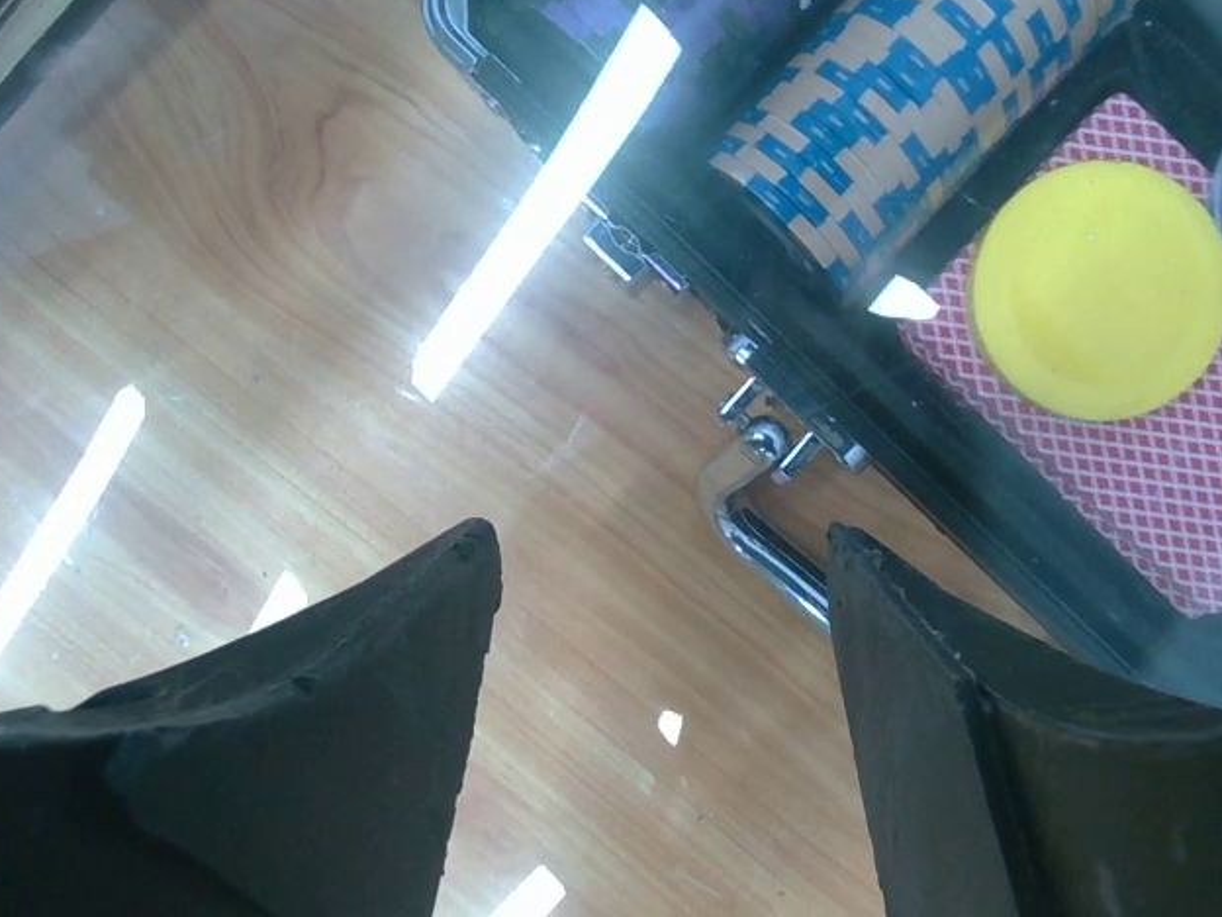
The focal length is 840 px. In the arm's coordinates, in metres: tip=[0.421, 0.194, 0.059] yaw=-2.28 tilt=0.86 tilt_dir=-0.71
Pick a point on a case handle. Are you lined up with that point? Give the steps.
Case handle: pixel (751, 524)
Going straight down, the gripper lands at: (673, 518)
Gap right in the picture ≈ 0.018 m
Gap up in the picture ≈ -0.001 m
Picture right, in the arm's axes = (cos(yaw), sin(yaw)) = (cos(-2.28), sin(-2.28)) = (-0.651, -0.759)
Picture up, in the arm's axes = (-sin(yaw), cos(yaw)) = (0.759, -0.651)
Move = gap right × picture right + gap up × picture up = 0.018 × (-0.651, -0.759) + (-0.001) × (0.759, -0.651) = (-0.012, -0.013) m
Goal = tip + move = (0.421, 0.194) + (-0.012, -0.013) = (0.409, 0.181) m
Length of the move = √((-0.012)² + (-0.013)²) = 0.018 m
Lined up (within 0.02 m)? 0.018 < 0.02, so yes
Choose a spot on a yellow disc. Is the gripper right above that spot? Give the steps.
Yellow disc: pixel (1099, 292)
Going straight down, the gripper lands at: (673, 518)
Gap right in the picture ≈ 0.082 m
Gap up in the picture ≈ 0.045 m
Picture right, in the arm's axes = (cos(yaw), sin(yaw)) = (cos(-2.28), sin(-2.28)) = (-0.651, -0.759)
Picture up, in the arm's axes = (-sin(yaw), cos(yaw)) = (0.759, -0.651)
Move = gap right × picture right + gap up × picture up = 0.082 × (-0.651, -0.759) + 0.045 × (0.759, -0.651) = (-0.019, -0.092) m
Goal = tip + move = (0.421, 0.194) + (-0.019, -0.092) = (0.402, 0.102) m
Length of the move = √((-0.019)² + (-0.092)²) = 0.094 m
Lined up (within 0.02 m)? 0.094 ≥ 0.02, so no
